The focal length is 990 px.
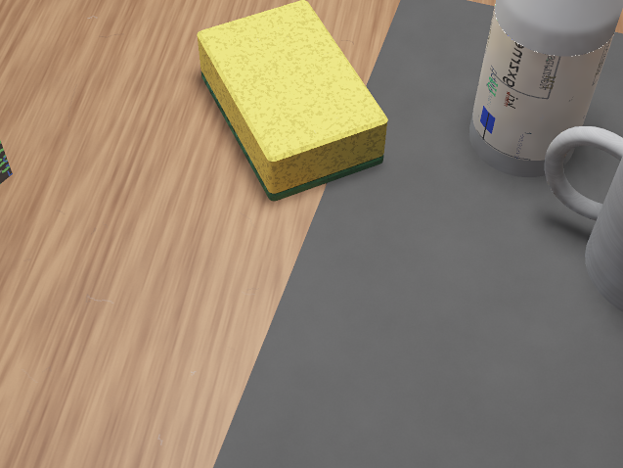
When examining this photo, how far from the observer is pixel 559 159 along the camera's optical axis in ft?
1.688

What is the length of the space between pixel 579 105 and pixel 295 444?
236 mm

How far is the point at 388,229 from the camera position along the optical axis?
0.551 m

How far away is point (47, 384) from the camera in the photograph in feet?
1.615

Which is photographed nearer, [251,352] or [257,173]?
[251,352]

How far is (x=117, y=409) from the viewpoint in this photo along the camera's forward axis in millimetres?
485

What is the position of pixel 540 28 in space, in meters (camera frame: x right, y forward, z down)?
(0.112, 0.487, -0.101)

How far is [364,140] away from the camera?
55.3 centimetres

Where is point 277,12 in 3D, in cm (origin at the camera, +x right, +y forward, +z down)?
(-2.1, 60.0, -13.4)

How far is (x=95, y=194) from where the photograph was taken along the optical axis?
0.564 m

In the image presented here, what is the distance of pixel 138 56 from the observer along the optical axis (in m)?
0.630

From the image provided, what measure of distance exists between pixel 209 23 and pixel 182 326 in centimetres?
23.1

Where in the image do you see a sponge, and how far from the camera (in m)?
[291, 99], 0.557 m

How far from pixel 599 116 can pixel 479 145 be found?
84 mm

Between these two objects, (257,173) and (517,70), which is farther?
(257,173)

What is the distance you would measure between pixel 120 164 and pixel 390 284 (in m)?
0.174

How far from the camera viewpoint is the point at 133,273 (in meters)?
0.532
